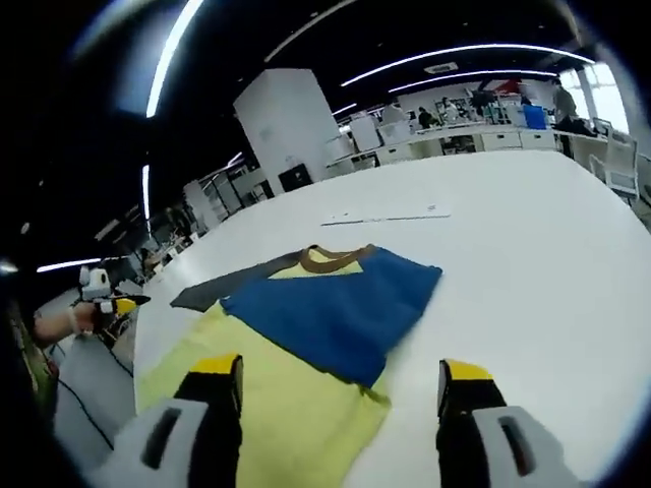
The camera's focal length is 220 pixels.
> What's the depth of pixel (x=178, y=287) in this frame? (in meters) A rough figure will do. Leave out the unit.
0.61
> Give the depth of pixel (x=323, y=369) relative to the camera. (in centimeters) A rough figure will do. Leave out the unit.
17
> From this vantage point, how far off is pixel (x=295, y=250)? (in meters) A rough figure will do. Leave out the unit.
0.44
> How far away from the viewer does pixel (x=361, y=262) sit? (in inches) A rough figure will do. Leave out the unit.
11
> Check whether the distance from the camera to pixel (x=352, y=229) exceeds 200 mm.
yes
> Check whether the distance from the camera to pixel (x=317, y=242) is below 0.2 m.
no
